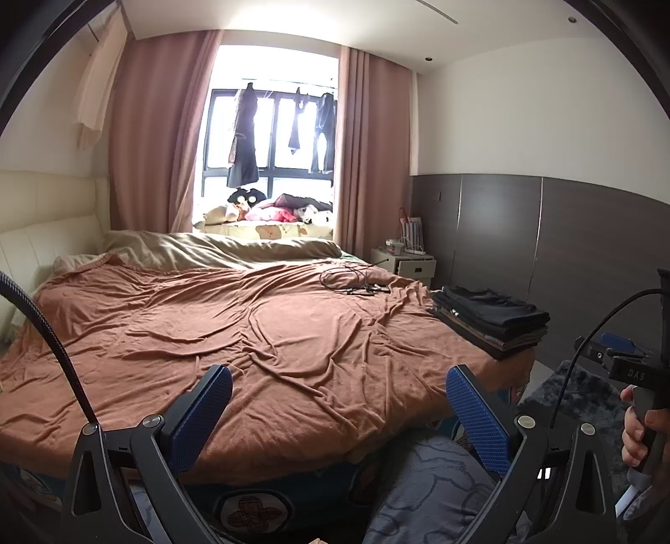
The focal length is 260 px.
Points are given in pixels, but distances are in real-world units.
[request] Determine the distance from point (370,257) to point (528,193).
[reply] 138.4 centimetres.
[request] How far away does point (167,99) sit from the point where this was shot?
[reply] 119.0 centimetres.
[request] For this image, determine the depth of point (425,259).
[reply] 196.8 centimetres.
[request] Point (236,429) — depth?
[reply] 34.7 centimetres.
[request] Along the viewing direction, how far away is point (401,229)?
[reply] 216.6 centimetres.
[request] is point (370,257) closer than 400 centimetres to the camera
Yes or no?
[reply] Yes.
